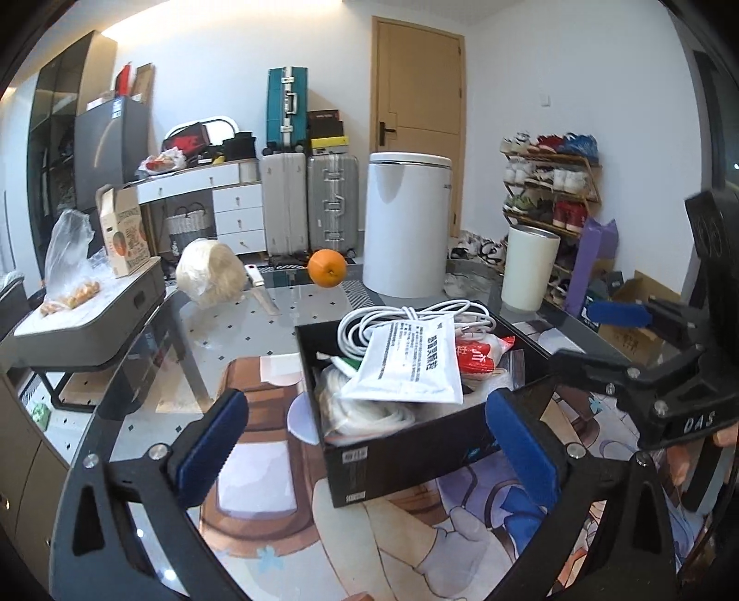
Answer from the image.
Q1. Where in the image can you see the plastic-wrapped cream roll?
A1. 210,273

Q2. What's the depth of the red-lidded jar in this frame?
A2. Red-lidded jar not found.

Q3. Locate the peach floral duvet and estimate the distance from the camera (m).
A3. Not in the image.

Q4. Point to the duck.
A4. Duck not visible.

Q5. Can the camera see the white printed pouch right now?
A5. Yes.

Q6. Where in the image can you see an orange?
A6. 327,268

